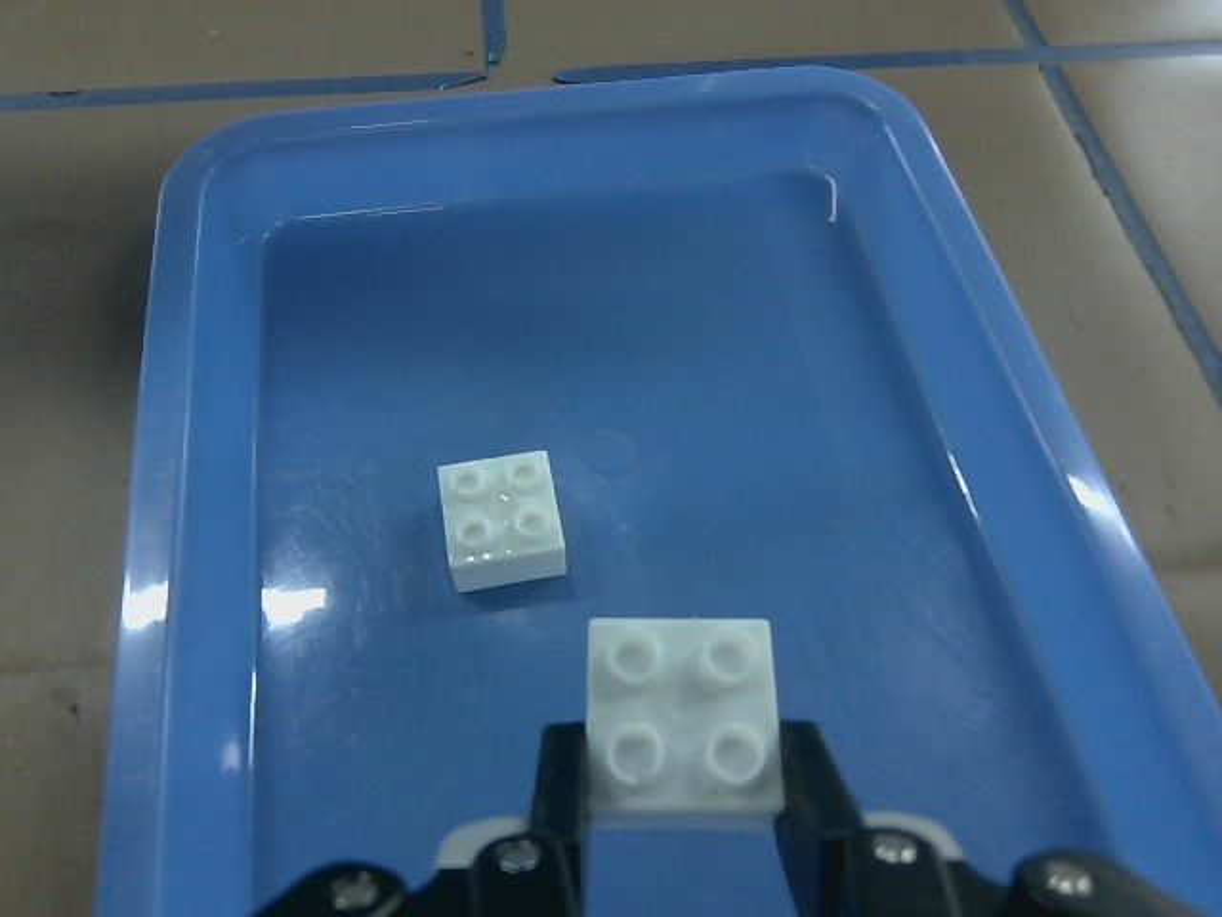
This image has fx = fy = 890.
how wide the white block at column 499, row 501 is? Reply in plain English.
The white block at column 499, row 501 is approximately 2.8 cm in width.
Pick the farther one: the white block at column 499, row 501 or the blue tray at column 718, row 291. Reply in plain English.
Checking the white block at column 499, row 501 against the blue tray at column 718, row 291, the farther from the camera turns out to be the blue tray.
